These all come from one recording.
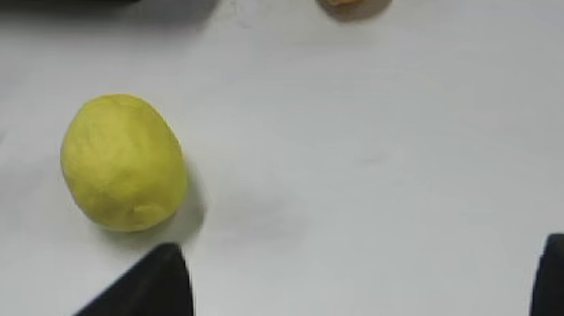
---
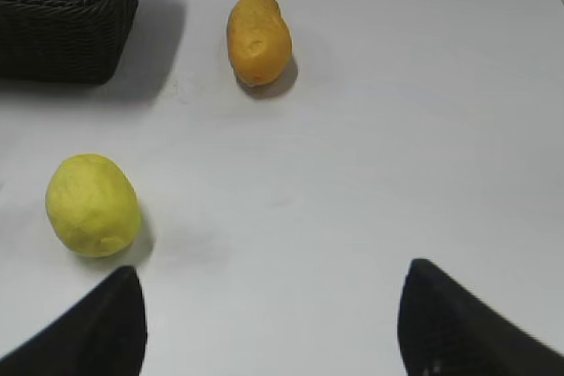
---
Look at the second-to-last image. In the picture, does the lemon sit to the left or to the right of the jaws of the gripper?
Left.

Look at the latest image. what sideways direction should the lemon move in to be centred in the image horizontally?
Right.

